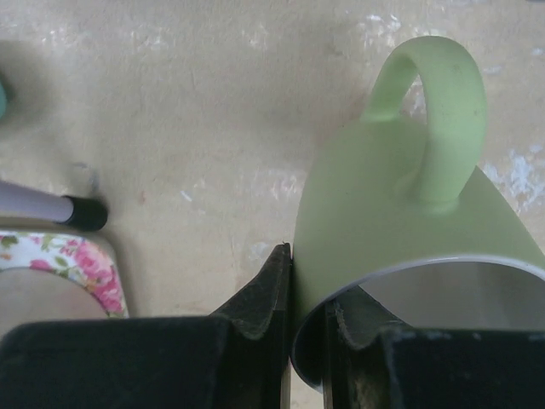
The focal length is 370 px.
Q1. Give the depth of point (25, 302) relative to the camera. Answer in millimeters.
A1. 230 millimeters.

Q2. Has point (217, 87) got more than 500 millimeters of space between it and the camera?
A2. No.

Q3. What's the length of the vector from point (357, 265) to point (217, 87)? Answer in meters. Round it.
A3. 0.14 meters.

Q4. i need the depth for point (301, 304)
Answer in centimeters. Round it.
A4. 10 centimeters.

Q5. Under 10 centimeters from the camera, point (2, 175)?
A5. No.

